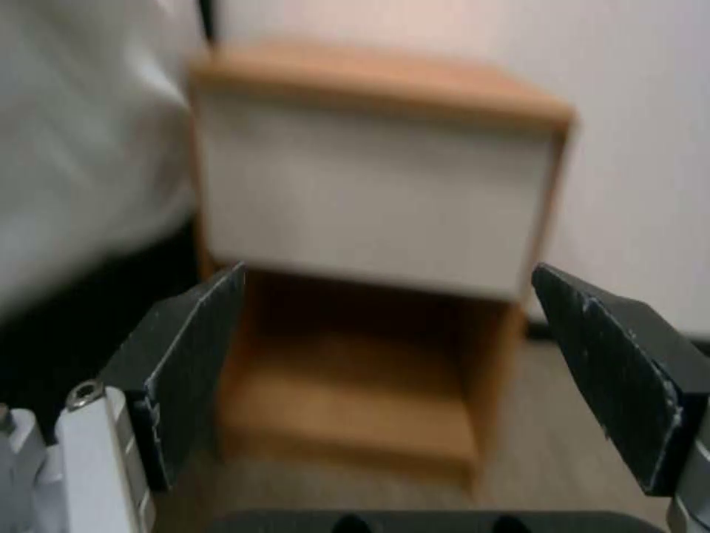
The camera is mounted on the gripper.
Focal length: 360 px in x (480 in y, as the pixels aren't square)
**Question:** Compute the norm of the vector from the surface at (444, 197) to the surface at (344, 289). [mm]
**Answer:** 423 mm.

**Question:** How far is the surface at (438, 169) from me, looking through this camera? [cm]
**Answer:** 36.4 cm.

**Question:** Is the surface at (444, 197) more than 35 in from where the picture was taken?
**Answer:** No.

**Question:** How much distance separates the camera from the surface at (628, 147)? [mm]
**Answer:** 667 mm.

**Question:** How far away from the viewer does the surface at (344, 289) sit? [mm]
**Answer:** 772 mm.

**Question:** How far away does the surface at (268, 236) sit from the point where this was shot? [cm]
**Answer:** 40.1 cm.

